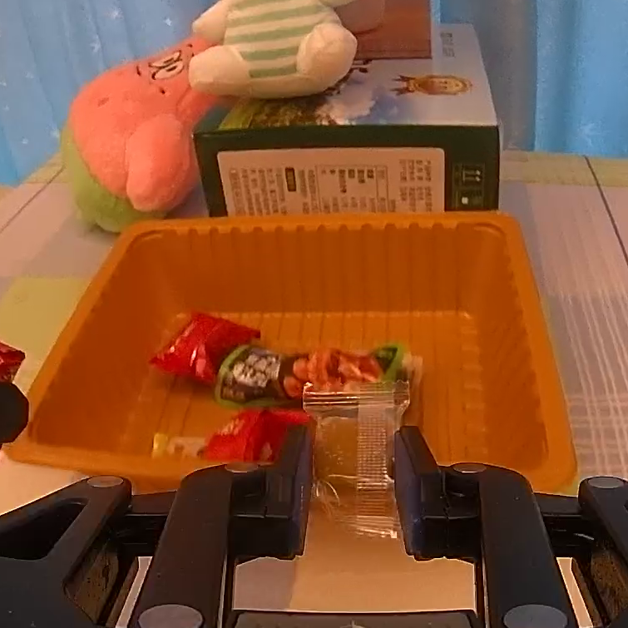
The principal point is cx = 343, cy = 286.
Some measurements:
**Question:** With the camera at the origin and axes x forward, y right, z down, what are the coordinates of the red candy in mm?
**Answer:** (370, -92, 33)

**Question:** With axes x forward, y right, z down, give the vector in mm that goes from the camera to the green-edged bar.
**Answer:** (338, -23, 43)

